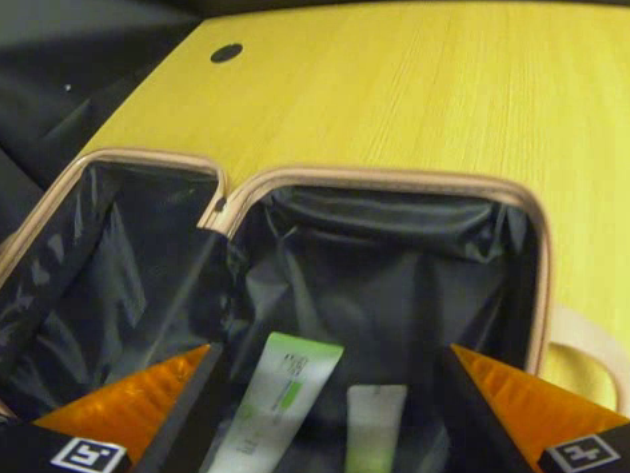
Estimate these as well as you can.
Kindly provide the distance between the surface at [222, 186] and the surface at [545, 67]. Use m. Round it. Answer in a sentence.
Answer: The segment joining the surface at [222, 186] and the surface at [545, 67] has a length of 0.39 meters.
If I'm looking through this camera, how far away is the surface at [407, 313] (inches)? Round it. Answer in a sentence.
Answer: The camera sees the surface at [407, 313] at a depth of 10 inches.
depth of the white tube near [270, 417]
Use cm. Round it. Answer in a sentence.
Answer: From where the picture was taken, the white tube near [270, 417] is about 25 centimeters away.
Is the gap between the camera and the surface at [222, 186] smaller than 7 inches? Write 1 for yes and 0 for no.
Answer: 0
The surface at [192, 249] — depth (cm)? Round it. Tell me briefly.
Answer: The depth of the surface at [192, 249] is 28 centimeters.
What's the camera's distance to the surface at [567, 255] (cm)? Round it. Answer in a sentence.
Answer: The camera is separated from the surface at [567, 255] by 29 centimeters.
